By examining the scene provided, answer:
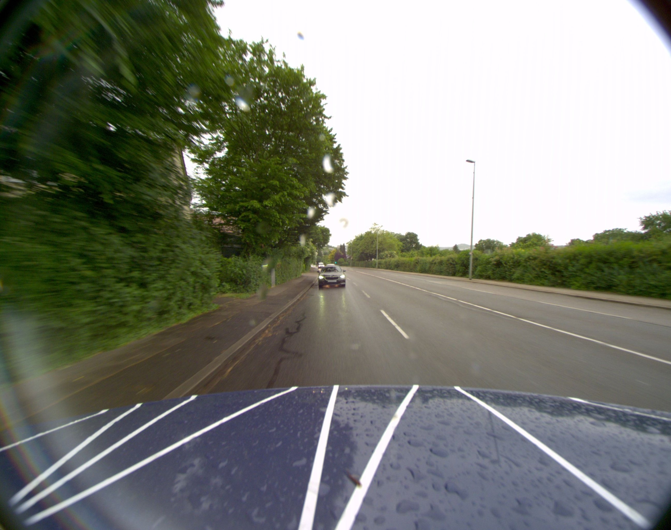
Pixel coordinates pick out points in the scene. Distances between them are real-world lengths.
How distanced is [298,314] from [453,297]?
751cm

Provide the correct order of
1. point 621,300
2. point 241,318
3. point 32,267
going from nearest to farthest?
point 32,267
point 241,318
point 621,300

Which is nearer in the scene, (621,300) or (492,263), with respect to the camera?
(621,300)

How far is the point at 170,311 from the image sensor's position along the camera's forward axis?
5237 mm

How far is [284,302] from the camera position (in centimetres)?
1009

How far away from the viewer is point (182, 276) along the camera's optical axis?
5.69 meters

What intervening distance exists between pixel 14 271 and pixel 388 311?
7879 millimetres

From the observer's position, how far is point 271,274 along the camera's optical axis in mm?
14366

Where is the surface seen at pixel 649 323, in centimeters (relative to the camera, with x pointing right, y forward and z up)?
(874, 660, -157)

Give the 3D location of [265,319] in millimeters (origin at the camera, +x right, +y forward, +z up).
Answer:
(-2102, 6910, -1523)

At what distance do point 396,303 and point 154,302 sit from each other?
7.77 meters

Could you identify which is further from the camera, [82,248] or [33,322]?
[82,248]

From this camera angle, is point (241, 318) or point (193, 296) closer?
point (193, 296)

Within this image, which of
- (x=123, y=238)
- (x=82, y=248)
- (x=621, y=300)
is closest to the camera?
(x=82, y=248)

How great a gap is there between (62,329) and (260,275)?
900cm

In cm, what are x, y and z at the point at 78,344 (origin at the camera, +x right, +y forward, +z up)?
(-386, 352, -114)

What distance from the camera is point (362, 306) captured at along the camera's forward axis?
922cm

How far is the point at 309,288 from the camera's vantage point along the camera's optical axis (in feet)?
50.2

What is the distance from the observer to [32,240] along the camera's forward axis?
3.06 meters

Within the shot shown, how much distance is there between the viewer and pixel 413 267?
3843cm

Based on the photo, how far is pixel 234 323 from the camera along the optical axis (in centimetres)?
649

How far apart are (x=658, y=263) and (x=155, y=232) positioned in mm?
18641

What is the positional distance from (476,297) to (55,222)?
537 inches
